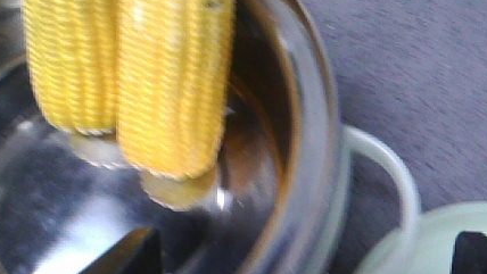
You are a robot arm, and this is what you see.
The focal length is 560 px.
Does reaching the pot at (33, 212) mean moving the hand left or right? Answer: left
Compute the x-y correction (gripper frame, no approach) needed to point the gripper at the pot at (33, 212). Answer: 15.0 cm to the left, 8.1 cm down
